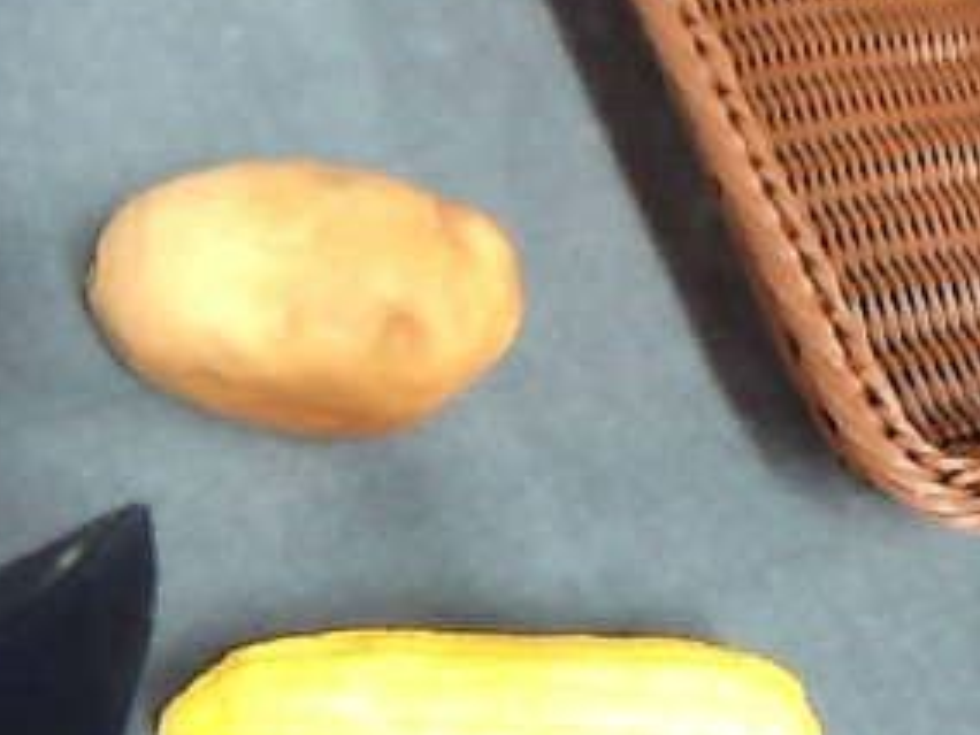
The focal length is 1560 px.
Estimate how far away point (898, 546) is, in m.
0.415
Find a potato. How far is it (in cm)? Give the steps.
Location: (312, 298)
Opposite edges: (94, 259), (512, 335)
Size in the image = √((512 - 94)² + (335 - 259)²) = 425 px
Physical size ≈ 9.1 cm
Distance from the camera = focal length · physical size / size in the image = 1560 · 9.1 / 425 = 33.4 cm
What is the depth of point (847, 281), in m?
0.445
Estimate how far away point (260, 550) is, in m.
0.355
